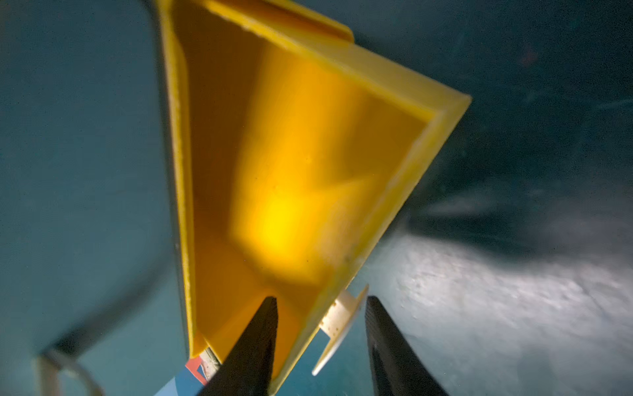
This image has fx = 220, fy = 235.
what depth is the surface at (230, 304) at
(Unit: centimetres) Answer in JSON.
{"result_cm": 16.4}
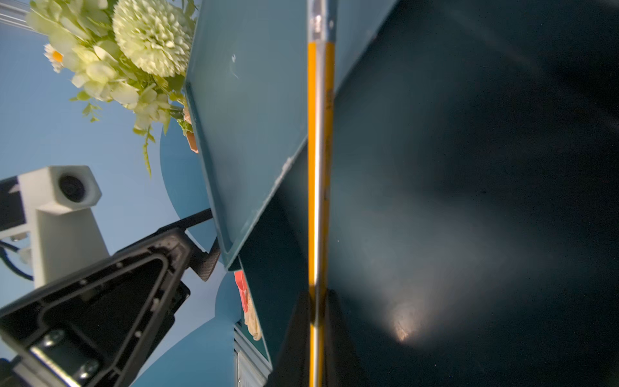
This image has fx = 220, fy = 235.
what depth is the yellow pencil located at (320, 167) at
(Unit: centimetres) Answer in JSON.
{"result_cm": 7.1}
